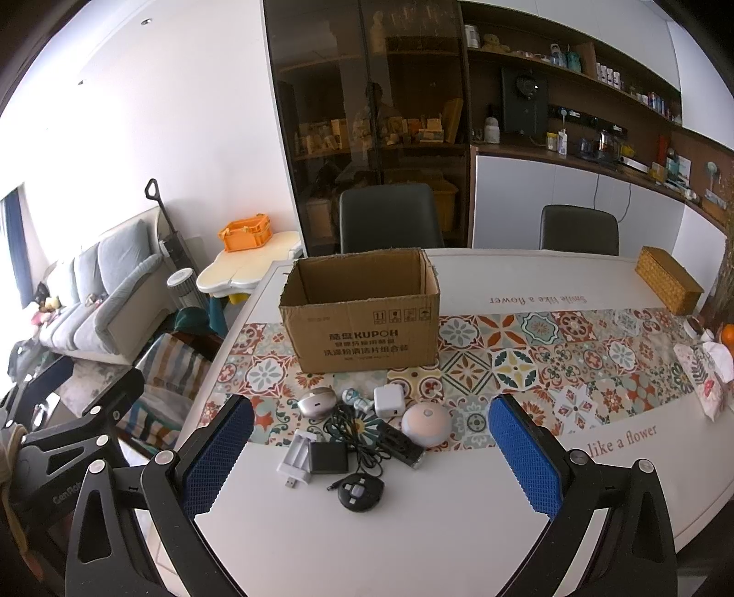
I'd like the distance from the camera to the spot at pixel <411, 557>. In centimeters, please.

approx. 24.6cm

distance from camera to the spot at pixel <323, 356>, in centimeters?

approx. 45.3cm

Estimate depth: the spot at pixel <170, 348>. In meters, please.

approx. 0.511m

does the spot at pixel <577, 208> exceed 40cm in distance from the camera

yes

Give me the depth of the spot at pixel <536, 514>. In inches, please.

approx. 10.1in

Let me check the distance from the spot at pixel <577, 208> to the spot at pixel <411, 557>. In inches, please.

approx. 40.9in

